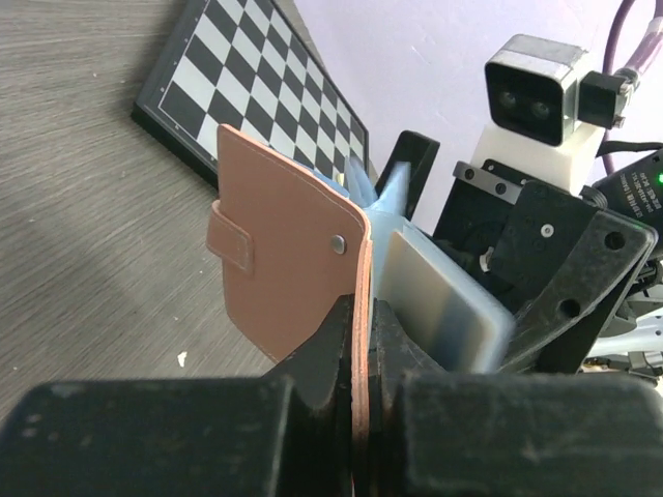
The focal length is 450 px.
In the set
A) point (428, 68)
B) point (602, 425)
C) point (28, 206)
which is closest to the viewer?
point (602, 425)

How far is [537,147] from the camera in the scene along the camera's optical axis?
216 millimetres

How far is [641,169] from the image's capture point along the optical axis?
233 mm

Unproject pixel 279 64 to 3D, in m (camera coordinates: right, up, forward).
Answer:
(-0.058, 0.207, 0.509)

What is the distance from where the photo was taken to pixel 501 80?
0.202 metres

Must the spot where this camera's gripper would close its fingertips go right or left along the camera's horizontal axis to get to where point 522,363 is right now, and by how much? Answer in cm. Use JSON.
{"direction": "right", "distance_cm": 7.0}

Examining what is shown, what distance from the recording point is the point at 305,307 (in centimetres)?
17.3

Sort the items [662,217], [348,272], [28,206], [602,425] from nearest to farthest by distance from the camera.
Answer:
[602,425] → [348,272] → [662,217] → [28,206]

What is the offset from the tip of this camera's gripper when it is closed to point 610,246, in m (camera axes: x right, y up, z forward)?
(0.105, 0.019, 0.024)

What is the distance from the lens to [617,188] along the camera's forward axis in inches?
9.39

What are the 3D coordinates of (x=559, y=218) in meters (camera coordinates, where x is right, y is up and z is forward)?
(0.104, 0.013, 0.194)

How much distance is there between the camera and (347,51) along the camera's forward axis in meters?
0.692

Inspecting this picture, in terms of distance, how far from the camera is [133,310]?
285mm

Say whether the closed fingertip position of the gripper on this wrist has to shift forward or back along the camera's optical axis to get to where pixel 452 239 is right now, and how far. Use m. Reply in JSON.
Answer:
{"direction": "forward", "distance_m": 0.099}

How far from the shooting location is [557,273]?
176mm

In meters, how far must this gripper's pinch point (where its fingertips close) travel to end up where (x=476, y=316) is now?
0.044

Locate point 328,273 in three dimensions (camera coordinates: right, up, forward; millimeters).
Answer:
(-1, -9, 155)

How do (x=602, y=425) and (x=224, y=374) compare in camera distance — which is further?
(x=224, y=374)

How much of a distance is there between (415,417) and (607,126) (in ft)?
0.693

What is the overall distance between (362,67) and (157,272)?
20.33 inches

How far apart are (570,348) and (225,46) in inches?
15.48

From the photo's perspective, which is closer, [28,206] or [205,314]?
[28,206]

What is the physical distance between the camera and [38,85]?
280 millimetres

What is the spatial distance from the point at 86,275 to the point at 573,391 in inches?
11.17

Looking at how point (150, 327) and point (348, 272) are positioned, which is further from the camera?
point (150, 327)

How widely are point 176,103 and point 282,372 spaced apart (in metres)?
0.314

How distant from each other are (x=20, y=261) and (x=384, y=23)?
0.592m
